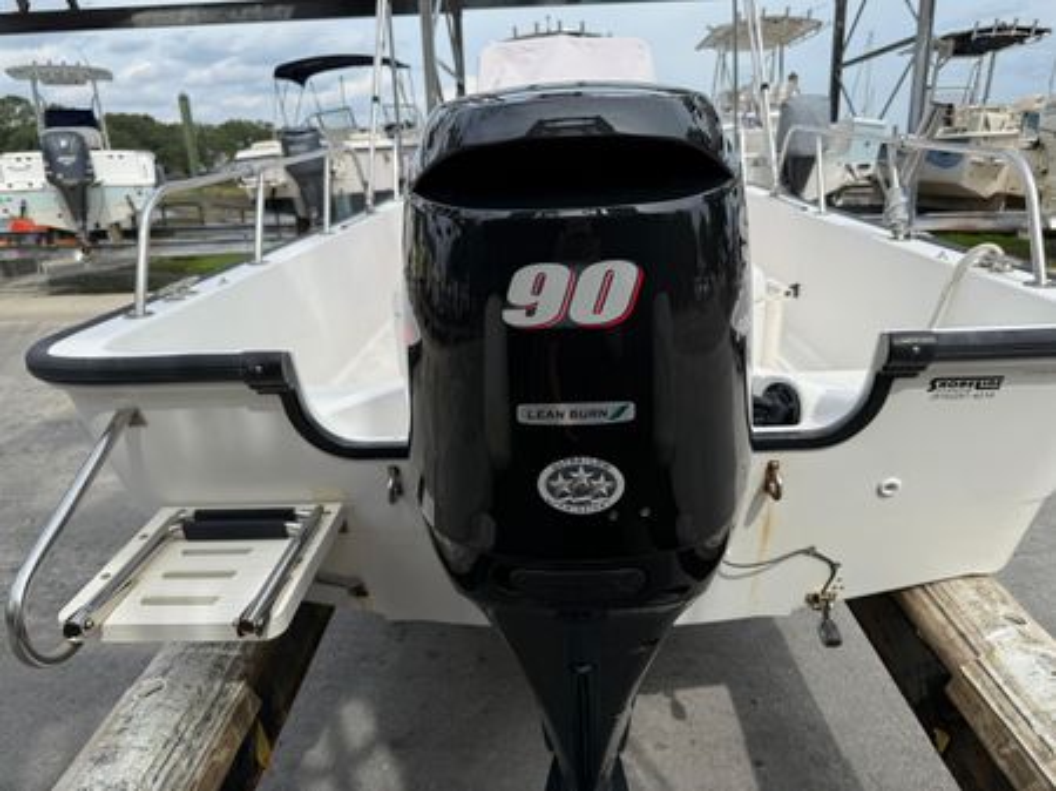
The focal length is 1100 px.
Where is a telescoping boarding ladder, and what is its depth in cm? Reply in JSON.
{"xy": [184, 571], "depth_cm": 195.0}
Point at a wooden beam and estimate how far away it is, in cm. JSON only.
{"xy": [200, 714], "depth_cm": 188.7}
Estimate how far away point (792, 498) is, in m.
2.052
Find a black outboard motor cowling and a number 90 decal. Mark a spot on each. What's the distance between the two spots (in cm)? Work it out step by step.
Black outboard motor cowling: pixel (576, 381), depth ≈ 156.5 cm
Number 90 decal: pixel (573, 294), depth ≈ 154.0 cm
Gap across the image ≈ 12.1 cm
Depth gap = 156.5 - 154.0 = 2.5 cm
Distance = √(gap across the image² + depth gap²) = √(12.1² + 2.5²) = 12.4 cm
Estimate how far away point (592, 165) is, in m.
1.595
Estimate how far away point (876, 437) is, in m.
1.964
